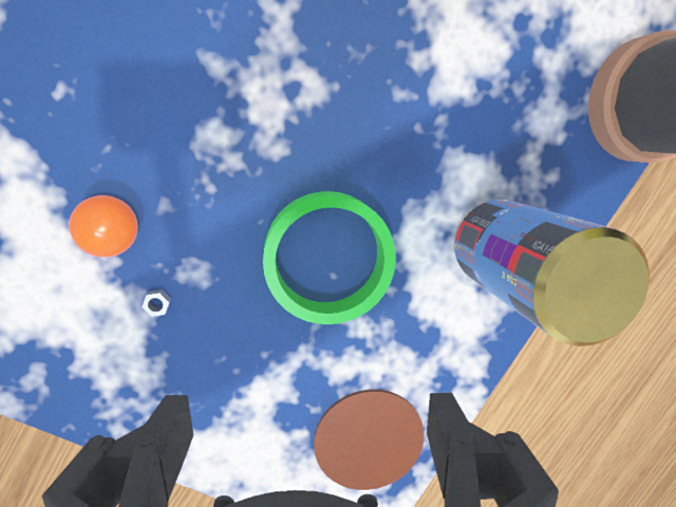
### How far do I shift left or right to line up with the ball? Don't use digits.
Five inches left.

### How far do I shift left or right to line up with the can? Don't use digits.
Five inches right.

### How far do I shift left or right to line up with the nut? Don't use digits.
Five inches left.

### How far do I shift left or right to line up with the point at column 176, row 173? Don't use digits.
Four inches left.

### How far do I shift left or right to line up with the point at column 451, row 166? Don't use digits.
Four inches right.

